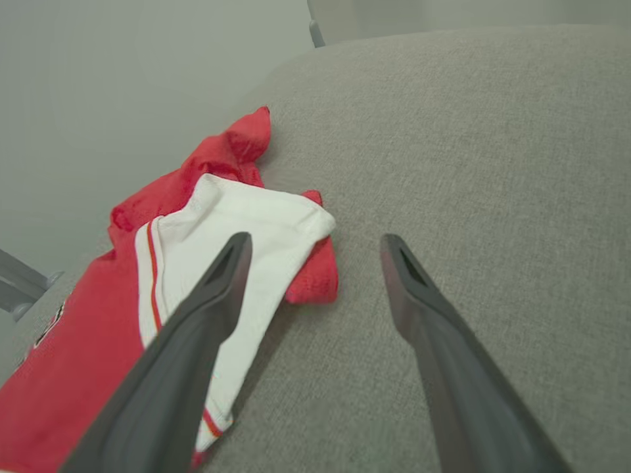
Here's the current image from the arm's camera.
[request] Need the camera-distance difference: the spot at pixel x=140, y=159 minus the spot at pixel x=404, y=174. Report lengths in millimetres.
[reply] The spot at pixel x=140, y=159 is farther by 392 mm.
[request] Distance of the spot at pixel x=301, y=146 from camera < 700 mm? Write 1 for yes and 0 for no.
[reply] 1
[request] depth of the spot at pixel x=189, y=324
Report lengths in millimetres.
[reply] Its depth is about 70 mm.
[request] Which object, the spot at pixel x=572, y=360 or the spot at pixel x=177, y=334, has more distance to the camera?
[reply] That's the spot at pixel x=572, y=360.
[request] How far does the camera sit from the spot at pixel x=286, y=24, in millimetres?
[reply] 874 mm.
